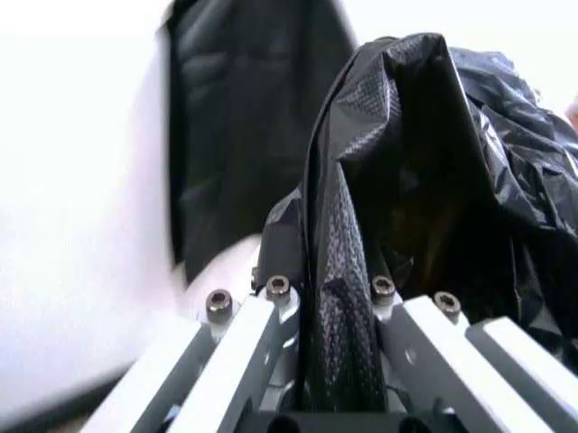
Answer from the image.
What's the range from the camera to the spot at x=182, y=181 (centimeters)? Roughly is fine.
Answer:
Approx. 38 centimeters
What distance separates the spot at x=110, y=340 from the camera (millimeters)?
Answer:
Approx. 435 millimeters
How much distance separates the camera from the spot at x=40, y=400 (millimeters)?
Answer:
Approx. 399 millimeters
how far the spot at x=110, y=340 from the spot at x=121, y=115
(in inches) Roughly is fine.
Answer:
Approx. 10 inches
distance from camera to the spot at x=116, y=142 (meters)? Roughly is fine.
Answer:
Approx. 0.35 meters
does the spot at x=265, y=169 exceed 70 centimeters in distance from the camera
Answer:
No
